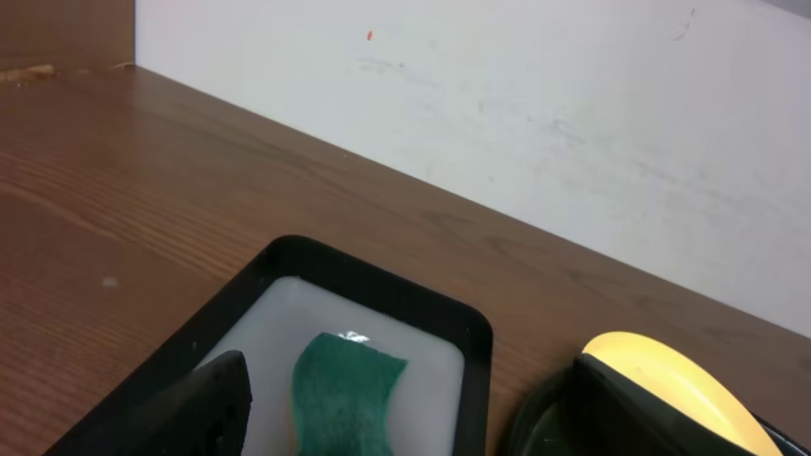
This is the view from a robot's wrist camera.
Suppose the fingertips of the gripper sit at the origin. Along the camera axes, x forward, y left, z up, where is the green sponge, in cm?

[15.8, 3.8, -5.6]

